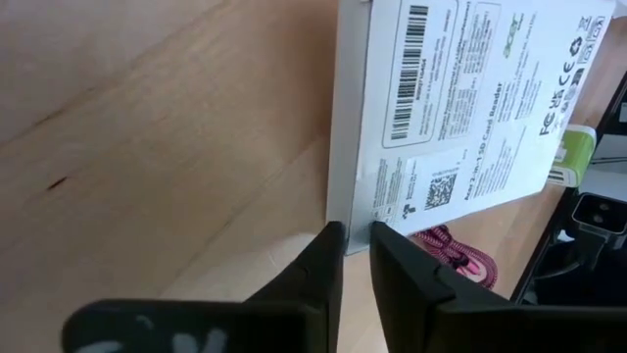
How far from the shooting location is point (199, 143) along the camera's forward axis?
8.0cm

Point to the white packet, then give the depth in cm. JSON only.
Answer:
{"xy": [460, 98], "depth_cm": 10.2}

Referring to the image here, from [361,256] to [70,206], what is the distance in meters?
0.102

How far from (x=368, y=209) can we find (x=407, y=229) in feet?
0.072

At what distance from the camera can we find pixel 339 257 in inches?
3.14

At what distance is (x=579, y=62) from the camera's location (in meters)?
0.126

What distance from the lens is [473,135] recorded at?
0.113 meters

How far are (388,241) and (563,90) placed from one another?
0.356ft

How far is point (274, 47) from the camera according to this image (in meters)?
0.088

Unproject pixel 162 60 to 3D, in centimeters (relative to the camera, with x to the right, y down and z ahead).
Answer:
(-3.5, -2.7, 7.1)

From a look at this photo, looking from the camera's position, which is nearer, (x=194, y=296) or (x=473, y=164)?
(x=194, y=296)

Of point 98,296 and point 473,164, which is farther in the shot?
point 473,164

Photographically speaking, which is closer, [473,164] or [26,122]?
[26,122]

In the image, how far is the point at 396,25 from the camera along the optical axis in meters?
0.082

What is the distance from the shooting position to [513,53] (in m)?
0.107

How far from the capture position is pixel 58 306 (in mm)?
67

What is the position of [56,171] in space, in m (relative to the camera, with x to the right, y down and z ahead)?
(-0.052, -0.002, 0.063)

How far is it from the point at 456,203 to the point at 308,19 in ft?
0.279
